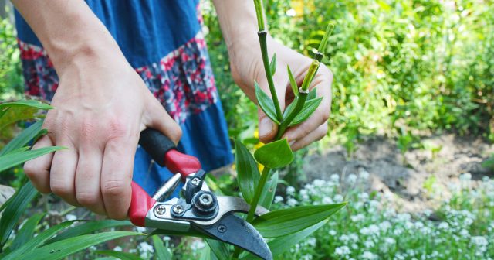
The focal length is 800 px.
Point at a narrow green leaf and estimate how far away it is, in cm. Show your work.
Location: (293, 219)
Opposite edges: (255, 228), (346, 203)
Apparent size = sqrt((346 - 255)^2 + (228 - 203)^2) = 94 px
True size ≈ 7.5 cm
Distance from the camera = focal length * true size / apparent size = 800 * 7.5 / 94 = 63.8 cm
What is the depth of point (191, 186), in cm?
69.0
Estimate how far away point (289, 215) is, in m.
0.638
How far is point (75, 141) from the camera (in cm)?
63.7
